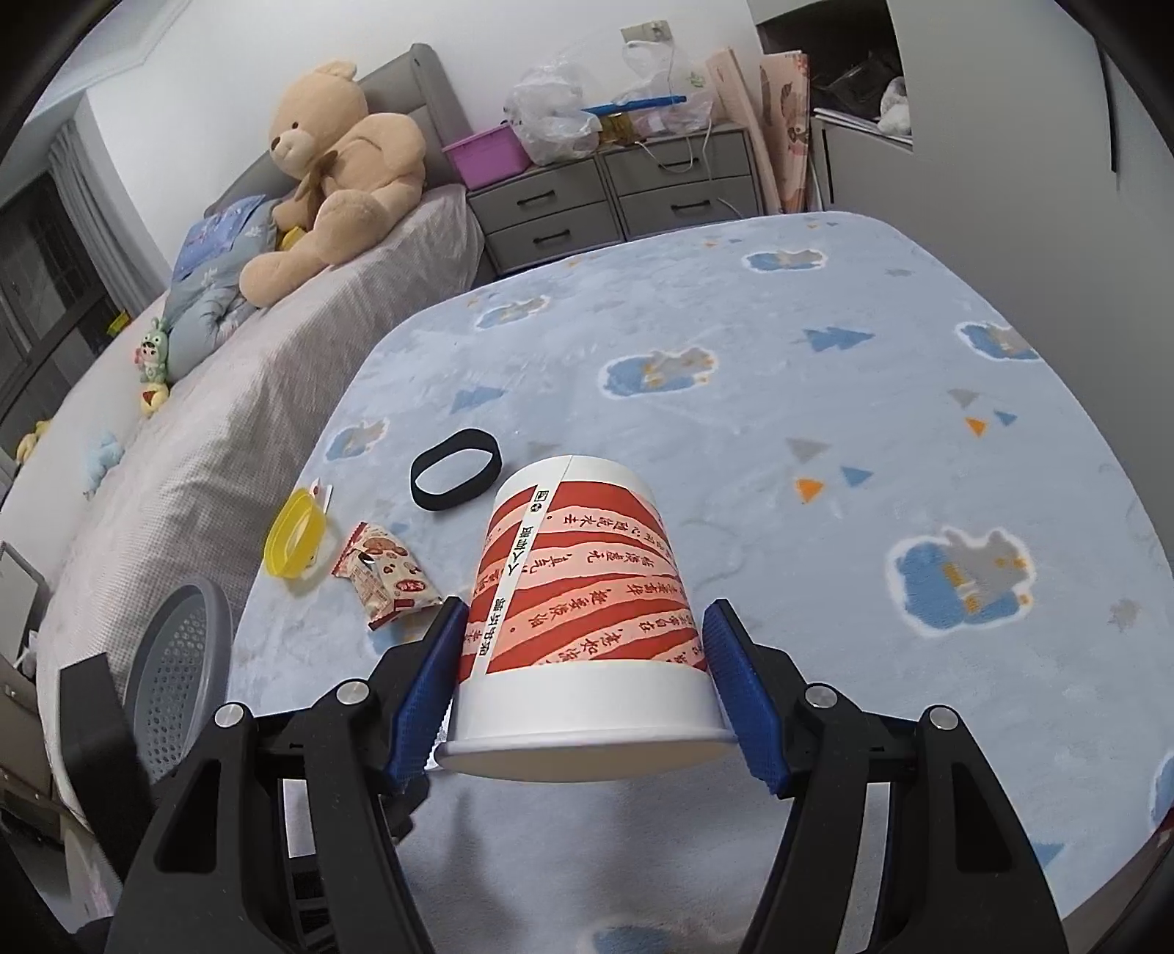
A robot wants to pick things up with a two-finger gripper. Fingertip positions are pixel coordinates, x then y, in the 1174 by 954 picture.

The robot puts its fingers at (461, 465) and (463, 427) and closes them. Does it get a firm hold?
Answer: No

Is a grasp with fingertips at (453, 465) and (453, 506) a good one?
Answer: Yes

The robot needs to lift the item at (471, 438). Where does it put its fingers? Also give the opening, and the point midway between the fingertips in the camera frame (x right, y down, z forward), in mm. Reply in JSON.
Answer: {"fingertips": [[452, 460], [465, 503]], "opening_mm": 48, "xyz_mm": [-88, -8, 297]}

